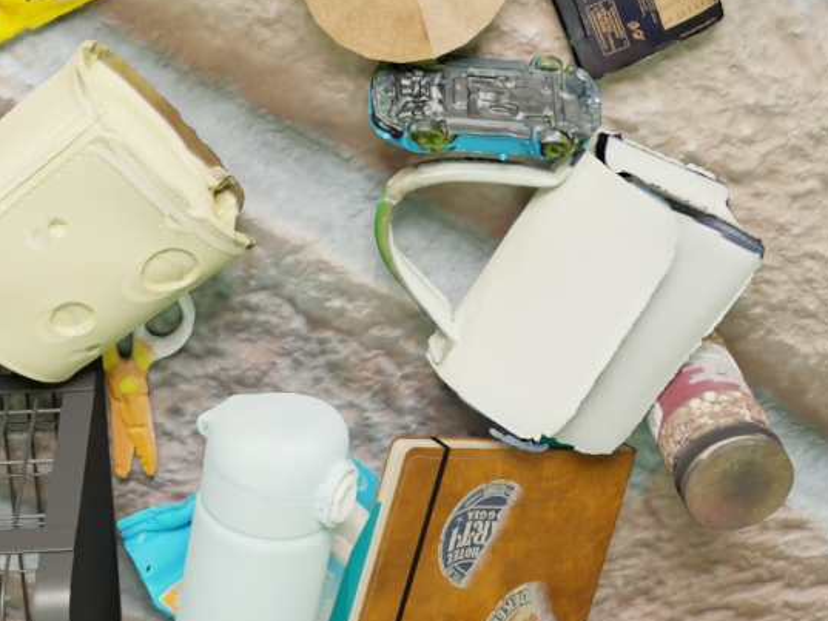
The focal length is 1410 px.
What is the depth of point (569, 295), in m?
0.640
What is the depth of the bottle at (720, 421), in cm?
71.9
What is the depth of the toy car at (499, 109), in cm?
64.2
